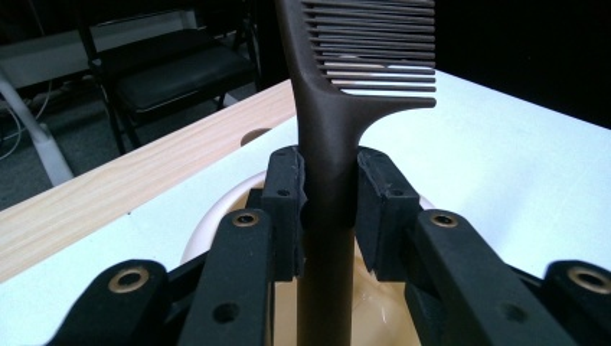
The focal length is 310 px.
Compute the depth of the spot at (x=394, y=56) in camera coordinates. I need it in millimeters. 103 millimeters
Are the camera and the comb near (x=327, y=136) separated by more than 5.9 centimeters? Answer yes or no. yes
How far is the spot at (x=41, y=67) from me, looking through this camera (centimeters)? 119.9 centimeters
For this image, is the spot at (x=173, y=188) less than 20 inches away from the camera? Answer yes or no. yes
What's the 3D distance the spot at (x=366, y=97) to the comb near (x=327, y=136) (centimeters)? 1.8 centimeters
